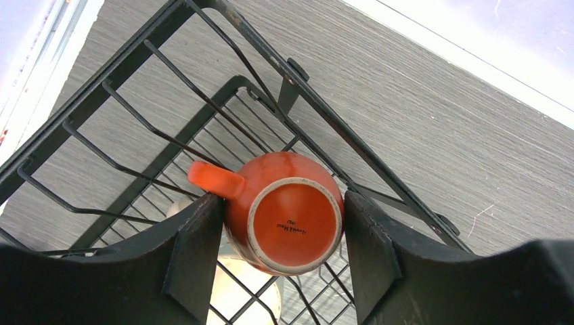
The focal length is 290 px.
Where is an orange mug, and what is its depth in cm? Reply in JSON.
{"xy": [281, 193], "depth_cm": 11.2}
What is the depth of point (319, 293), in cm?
35.5
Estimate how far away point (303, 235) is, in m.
0.114
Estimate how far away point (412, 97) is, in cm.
37.2
